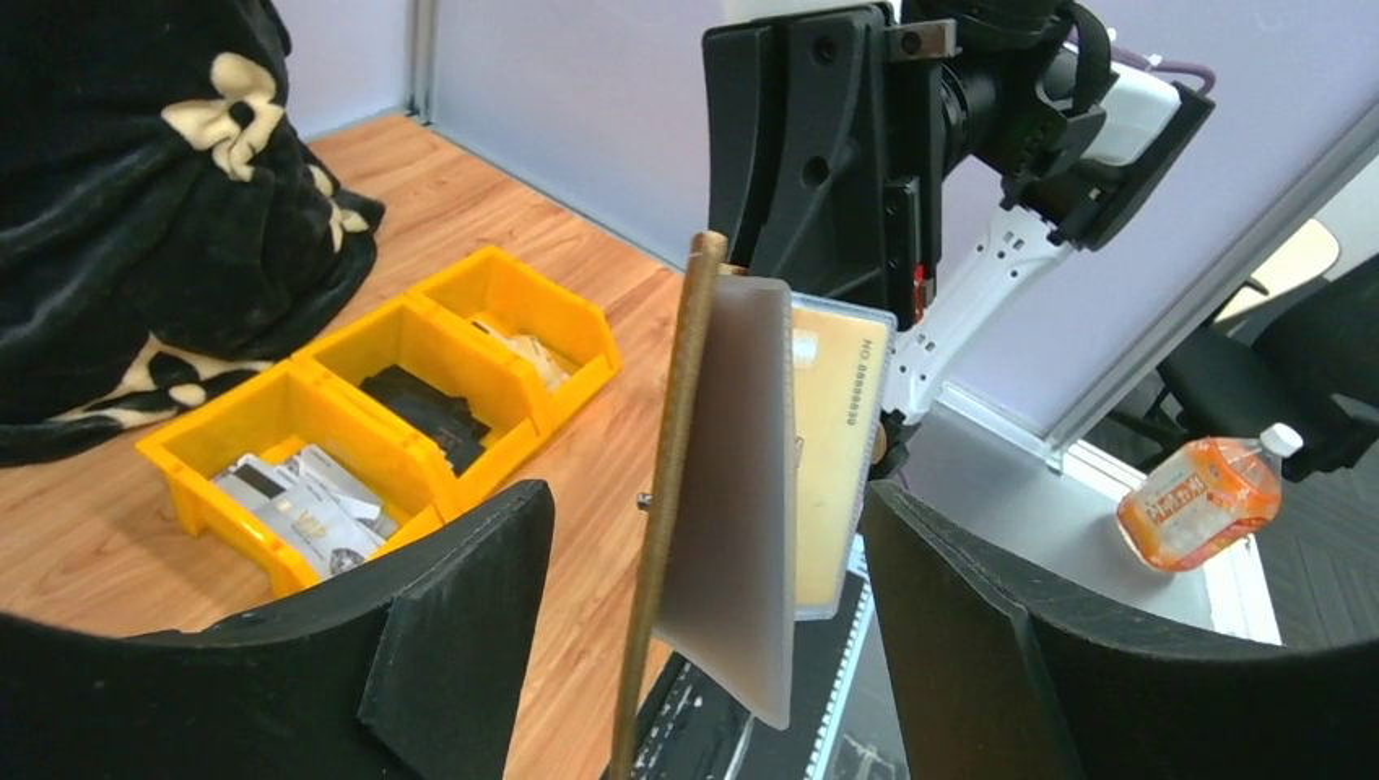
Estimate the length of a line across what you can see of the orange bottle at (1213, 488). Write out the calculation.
Actual size ≈ 10.8 cm
Edges: (1187, 446), (1243, 537)
Size in the image = √((1243 − 1187)² + (537 − 446)²) = 107 px
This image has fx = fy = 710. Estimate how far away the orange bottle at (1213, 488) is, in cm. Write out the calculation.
Distance from the camera = focal length × actual size ÷ size in the image = 710 × 10.8 ÷ 107 = 71.7 cm
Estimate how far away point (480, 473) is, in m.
0.566
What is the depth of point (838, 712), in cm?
56.7
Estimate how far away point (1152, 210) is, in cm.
72.9
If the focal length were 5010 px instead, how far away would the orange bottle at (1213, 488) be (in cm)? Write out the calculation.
Distance from the camera = focal length × actual size ÷ size in the image = 5010 × 10.8 ÷ 107 = 505.7 cm
